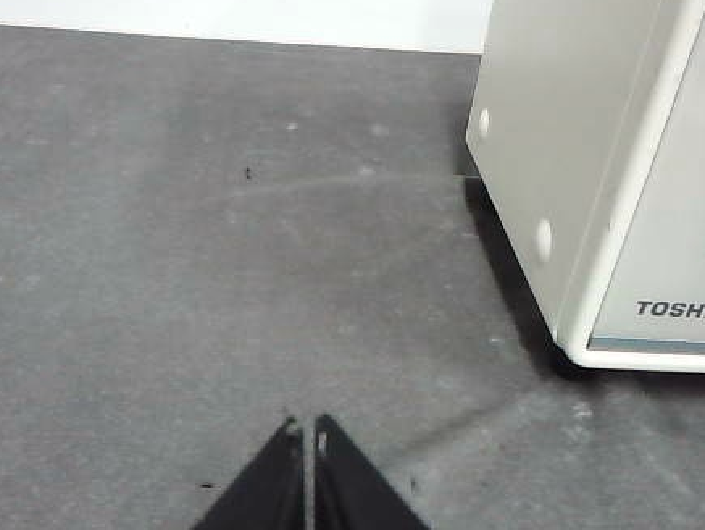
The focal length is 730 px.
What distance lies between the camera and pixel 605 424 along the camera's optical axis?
300mm

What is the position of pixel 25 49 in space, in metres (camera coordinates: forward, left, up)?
(0.613, 0.279, 0.184)

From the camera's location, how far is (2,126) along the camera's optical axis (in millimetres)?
479

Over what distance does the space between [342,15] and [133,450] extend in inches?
20.22

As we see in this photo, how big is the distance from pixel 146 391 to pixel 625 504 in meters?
0.183

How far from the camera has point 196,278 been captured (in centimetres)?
35.5

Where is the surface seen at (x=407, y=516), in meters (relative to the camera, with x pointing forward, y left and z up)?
(0.088, -0.006, -0.030)

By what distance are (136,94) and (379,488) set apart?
50.9 cm

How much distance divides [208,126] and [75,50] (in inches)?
7.71

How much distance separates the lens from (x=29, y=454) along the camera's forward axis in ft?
0.838

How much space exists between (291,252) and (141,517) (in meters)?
0.175

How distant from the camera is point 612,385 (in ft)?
1.050

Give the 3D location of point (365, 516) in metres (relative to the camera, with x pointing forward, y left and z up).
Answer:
(0.086, -0.001, -0.029)

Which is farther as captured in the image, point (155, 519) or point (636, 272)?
point (636, 272)

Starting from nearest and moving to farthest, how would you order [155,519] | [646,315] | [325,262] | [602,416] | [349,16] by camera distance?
[155,519] → [646,315] → [602,416] → [325,262] → [349,16]

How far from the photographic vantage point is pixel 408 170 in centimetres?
48.1

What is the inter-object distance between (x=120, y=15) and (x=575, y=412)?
546 millimetres

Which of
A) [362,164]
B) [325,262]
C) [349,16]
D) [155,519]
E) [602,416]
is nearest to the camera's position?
[155,519]

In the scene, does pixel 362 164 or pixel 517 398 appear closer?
pixel 517 398

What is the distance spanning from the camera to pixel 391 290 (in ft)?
1.194

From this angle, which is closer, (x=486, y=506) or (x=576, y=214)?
(x=486, y=506)

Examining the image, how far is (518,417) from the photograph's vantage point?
0.298 metres

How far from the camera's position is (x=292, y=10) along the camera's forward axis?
66.9 centimetres
